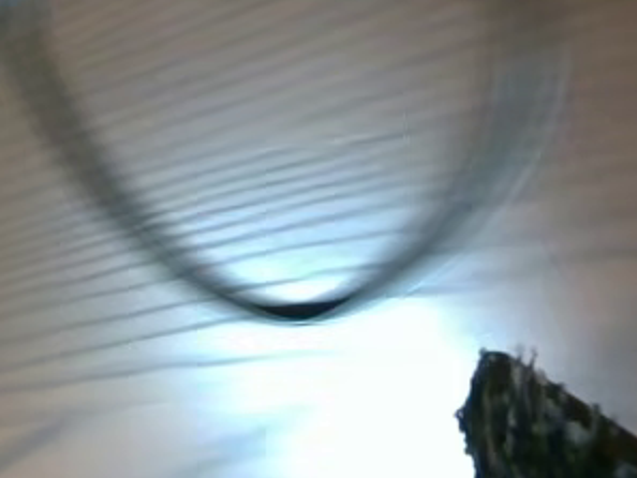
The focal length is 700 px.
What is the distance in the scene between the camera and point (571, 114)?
7.52 inches

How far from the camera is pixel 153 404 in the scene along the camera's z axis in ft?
0.724

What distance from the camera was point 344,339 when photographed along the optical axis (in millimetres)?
213

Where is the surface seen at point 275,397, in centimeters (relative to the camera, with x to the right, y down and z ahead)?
(-1.4, 4.9, 22.0)

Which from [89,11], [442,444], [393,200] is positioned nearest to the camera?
[89,11]

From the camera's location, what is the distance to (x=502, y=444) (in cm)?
8.9

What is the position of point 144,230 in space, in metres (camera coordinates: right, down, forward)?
(-0.051, -0.002, 0.200)

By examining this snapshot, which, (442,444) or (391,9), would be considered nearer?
(391,9)

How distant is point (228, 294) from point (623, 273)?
0.108 m

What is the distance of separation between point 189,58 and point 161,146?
1.03 inches

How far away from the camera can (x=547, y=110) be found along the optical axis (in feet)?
0.625

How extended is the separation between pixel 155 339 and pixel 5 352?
5.1cm

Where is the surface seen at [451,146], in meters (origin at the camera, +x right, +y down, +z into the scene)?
(0.034, -0.025, 0.193)

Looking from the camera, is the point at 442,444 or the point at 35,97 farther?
the point at 442,444

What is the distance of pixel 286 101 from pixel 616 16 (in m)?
0.083

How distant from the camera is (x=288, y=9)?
0.179 metres

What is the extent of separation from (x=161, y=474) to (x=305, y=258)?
0.091 m

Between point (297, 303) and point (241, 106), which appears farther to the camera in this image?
point (297, 303)

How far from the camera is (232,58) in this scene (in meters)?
0.183

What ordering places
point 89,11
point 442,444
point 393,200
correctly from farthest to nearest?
point 442,444
point 393,200
point 89,11

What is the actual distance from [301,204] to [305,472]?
3.52 inches

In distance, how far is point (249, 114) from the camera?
18.9 centimetres

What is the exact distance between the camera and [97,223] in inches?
7.84
